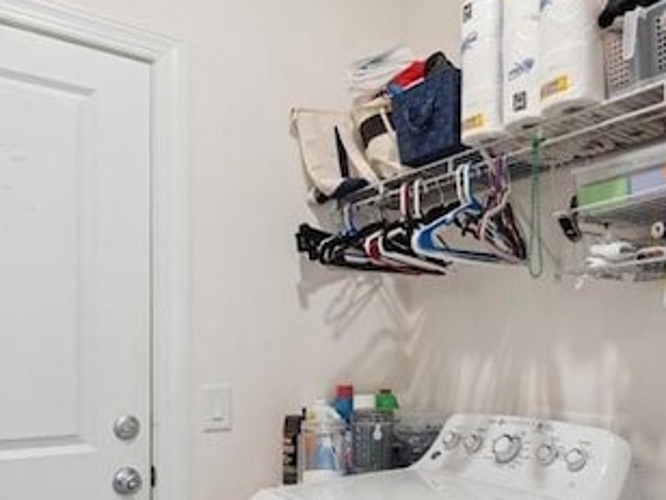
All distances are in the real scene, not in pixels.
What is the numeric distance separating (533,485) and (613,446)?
0.20 metres

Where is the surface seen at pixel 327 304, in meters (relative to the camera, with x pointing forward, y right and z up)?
(2.26, -0.01, -0.18)

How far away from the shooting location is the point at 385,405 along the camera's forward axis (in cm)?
214

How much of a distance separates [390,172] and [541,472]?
957 millimetres

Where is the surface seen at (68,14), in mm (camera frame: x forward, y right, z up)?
(1977, -650, 577)

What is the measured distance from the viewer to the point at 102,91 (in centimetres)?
201

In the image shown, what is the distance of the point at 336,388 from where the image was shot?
2.22m

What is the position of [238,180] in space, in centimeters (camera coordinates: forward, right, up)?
(216, -26, 19)

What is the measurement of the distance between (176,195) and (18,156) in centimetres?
38

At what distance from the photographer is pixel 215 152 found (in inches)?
84.1

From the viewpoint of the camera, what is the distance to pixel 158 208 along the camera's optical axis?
2.03 meters

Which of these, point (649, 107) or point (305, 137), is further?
point (305, 137)

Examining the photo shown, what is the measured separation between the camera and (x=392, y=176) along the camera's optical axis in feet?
6.73

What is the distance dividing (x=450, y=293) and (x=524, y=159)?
1.88 ft

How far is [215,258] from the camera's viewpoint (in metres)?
2.09

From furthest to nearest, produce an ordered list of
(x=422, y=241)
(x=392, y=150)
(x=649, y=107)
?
(x=392, y=150) → (x=422, y=241) → (x=649, y=107)

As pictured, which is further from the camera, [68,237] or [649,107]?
[68,237]

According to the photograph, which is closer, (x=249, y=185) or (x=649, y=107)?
(x=649, y=107)

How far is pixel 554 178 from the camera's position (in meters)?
1.89

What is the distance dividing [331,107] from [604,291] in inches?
43.5

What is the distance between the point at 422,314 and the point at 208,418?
0.78m

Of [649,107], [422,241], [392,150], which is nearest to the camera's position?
[649,107]

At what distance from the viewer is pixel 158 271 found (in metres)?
2.00
